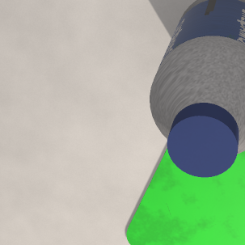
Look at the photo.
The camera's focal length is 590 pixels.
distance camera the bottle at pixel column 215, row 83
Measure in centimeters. It's roughly 26.3 centimeters from the lens.
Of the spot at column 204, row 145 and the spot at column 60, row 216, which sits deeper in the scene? I'd go with the spot at column 60, row 216.
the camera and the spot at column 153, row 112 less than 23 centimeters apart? No
